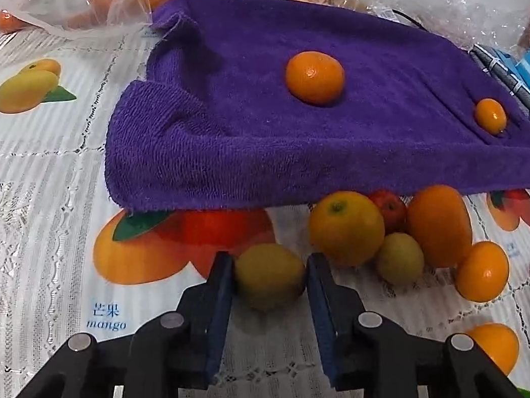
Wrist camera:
> How wide is the orange near column 315, row 77 where the fingers would close on it? Answer in centimetres.
Approximately 4.0 cm.
> The green-yellow fruit near column 270, row 275 or the orange near column 315, row 77: which one is nearer the camera?
Looks like the green-yellow fruit.
> Looking at this photo, what's the depth of the purple towel near column 407, row 84? Answer in centimetres.
About 26.5 cm.
